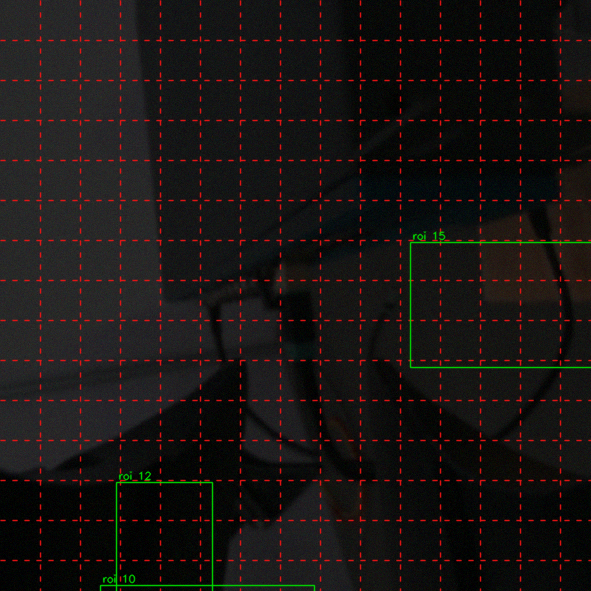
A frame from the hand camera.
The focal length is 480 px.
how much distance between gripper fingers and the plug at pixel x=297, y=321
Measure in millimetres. about 14 mm
